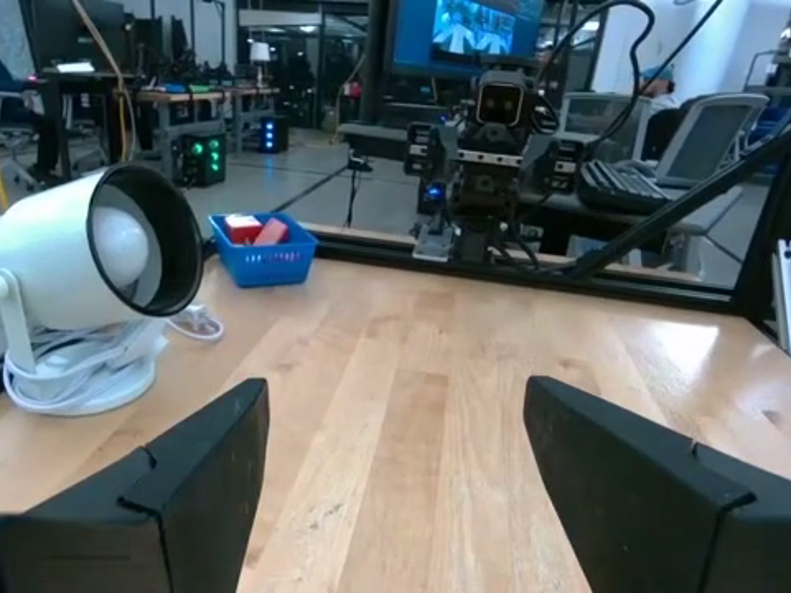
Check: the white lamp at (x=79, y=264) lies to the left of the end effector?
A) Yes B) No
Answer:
A
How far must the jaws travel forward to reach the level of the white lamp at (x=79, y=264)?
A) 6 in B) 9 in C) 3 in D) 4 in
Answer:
B
